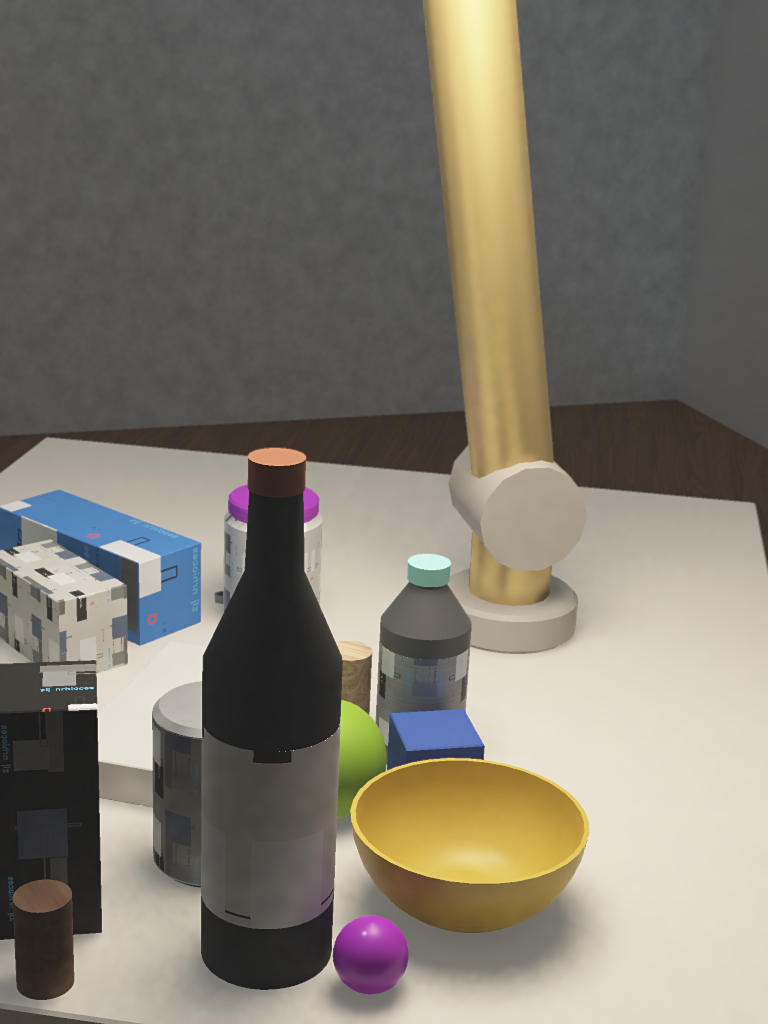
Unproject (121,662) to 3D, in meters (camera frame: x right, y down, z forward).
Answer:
(-0.211, 0.121, 1.244)

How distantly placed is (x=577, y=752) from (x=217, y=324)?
357.2cm

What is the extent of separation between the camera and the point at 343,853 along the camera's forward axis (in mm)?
1001

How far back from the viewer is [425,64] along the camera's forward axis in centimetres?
452.3

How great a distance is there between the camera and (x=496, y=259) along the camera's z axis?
1202 mm

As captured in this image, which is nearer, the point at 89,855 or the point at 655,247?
the point at 89,855

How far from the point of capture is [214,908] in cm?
86.2

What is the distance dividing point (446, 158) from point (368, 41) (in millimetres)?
3434

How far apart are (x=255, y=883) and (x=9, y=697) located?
0.566 ft

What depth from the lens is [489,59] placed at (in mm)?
1147

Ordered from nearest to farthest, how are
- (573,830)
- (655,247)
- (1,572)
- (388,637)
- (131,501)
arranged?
(573,830) → (388,637) → (1,572) → (131,501) → (655,247)

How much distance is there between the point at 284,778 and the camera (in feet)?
2.697

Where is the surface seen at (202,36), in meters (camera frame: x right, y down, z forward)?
(-0.503, -1.318, 4.290)

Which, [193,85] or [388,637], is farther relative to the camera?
[193,85]

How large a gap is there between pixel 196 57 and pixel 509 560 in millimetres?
3355

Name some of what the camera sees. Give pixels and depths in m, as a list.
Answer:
- box (118, 553): 1.275 m
- bowl (468, 841): 0.996 m

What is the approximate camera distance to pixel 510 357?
1.232m

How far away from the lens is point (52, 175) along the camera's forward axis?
168.64 inches
